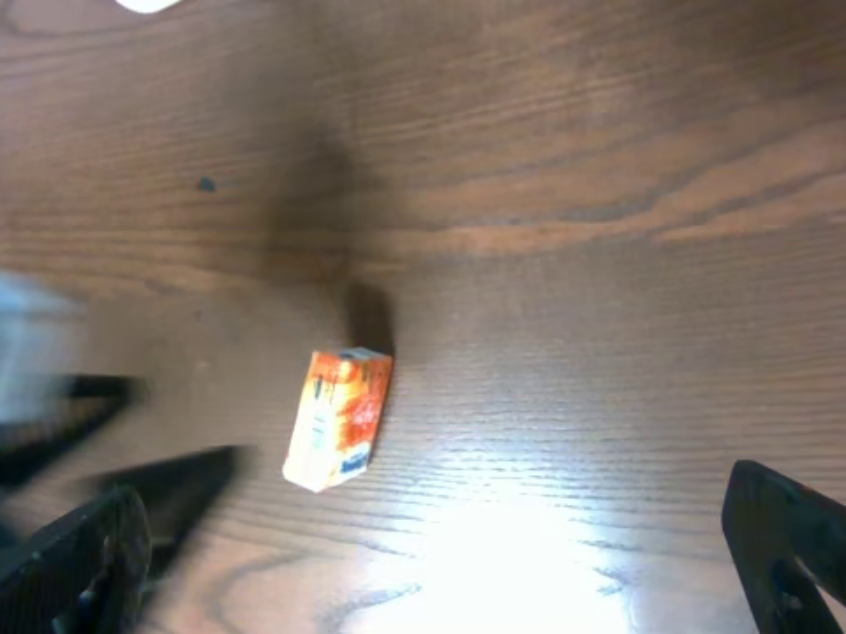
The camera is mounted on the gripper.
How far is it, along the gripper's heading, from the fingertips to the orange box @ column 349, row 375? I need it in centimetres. That'd be 19.0 centimetres.
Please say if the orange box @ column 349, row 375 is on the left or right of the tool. Easy: left.
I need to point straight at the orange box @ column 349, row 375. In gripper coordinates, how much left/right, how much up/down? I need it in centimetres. Shift 3.9 centimetres to the left and 8.4 centimetres down.
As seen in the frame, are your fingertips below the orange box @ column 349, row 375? Yes.
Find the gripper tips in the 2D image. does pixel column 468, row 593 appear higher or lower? In the 2D image, pixel column 468, row 593 appears lower than the gripper tips.
